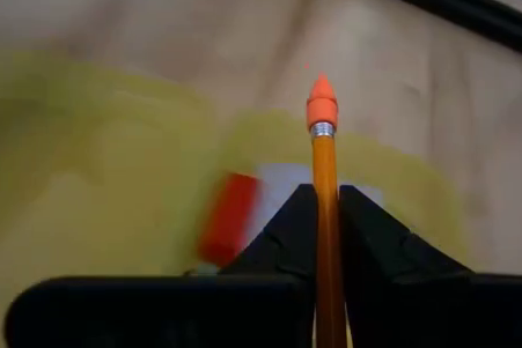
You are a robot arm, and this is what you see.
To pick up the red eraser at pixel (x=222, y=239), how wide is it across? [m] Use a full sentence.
To grasp the red eraser at pixel (x=222, y=239), the gripper must open about 0.019m.

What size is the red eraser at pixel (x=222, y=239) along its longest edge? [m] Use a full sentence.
Lengthwise, the red eraser at pixel (x=222, y=239) comes in at around 0.050m.

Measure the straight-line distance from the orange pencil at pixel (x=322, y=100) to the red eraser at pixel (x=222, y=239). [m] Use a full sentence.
Between the orange pencil at pixel (x=322, y=100) and the red eraser at pixel (x=222, y=239), the distance is 0.102m.

